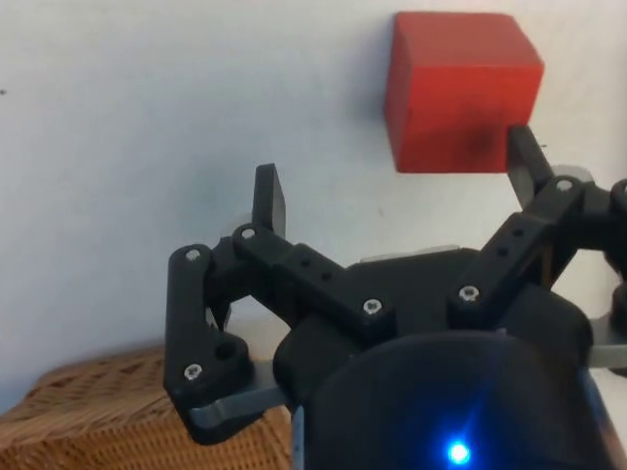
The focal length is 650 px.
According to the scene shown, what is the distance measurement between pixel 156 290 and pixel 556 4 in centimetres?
25.3

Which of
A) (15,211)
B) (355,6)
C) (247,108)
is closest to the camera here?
(355,6)

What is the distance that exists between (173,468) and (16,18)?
1.100 ft

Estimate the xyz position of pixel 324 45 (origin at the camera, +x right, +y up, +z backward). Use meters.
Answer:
(0.005, 0.083, -0.286)

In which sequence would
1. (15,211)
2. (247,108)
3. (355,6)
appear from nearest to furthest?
(355,6) < (247,108) < (15,211)

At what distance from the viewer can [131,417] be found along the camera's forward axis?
1.144ft

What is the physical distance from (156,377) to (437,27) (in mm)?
242

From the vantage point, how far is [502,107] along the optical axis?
244mm

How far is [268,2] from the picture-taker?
0.27 m

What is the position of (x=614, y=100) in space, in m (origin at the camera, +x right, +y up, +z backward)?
(0.142, 0.063, -0.310)

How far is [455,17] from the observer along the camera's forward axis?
27.3 cm

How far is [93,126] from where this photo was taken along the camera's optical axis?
307 mm

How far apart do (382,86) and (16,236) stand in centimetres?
20.7

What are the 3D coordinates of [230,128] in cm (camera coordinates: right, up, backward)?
(-3.9, 5.1, -31.0)

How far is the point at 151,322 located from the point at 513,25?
259 millimetres

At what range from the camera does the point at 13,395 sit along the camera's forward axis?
433 millimetres

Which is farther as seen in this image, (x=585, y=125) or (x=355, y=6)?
(x=585, y=125)

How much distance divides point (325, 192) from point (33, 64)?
0.15 m

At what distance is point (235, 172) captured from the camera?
326mm

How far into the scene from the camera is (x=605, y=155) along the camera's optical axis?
32.9 cm

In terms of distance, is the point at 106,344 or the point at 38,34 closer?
the point at 38,34

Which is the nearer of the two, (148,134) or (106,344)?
(148,134)

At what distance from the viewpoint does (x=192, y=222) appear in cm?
34.5
